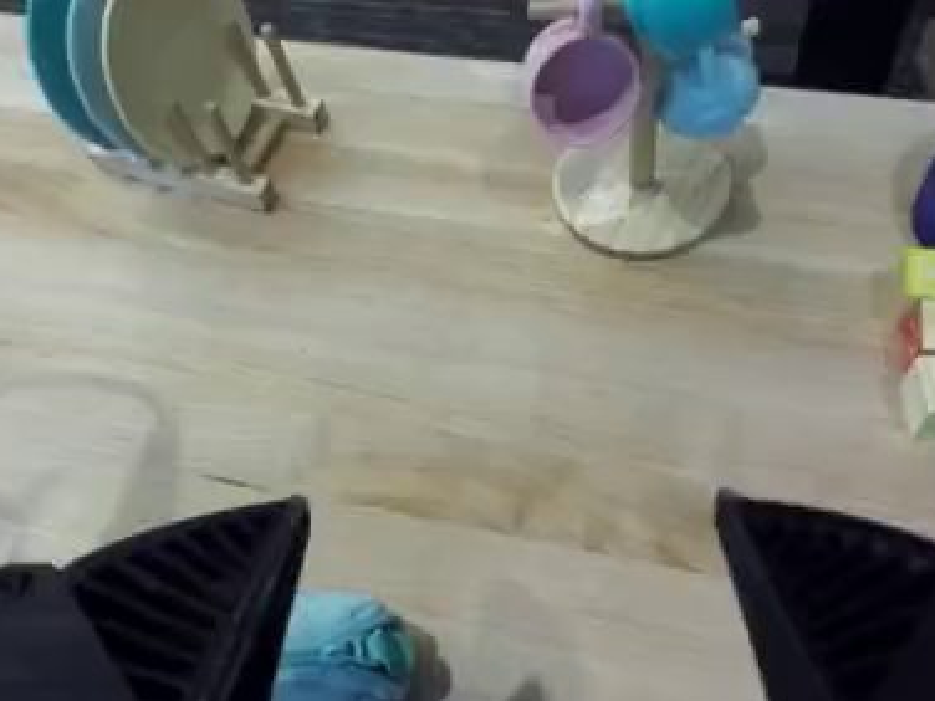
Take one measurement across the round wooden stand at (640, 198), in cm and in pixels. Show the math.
Physical span ~ 9.8 cm
Opposite edges: (559, 214), (730, 181)
Span in the image = sqrt((730 - 559)**2 + (214 - 181)**2) = 174 px
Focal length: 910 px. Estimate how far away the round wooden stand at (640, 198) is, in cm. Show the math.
Distance = focal length * physical span / span in the image = 910 * 9.8 / 174 = 51.3 cm
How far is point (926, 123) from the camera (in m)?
0.530
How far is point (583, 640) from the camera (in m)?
0.413
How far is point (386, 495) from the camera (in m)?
0.455
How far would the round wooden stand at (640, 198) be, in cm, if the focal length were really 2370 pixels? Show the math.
Distance = focal length * physical span / span in the image = 2370 * 9.8 / 174 = 133.5 cm
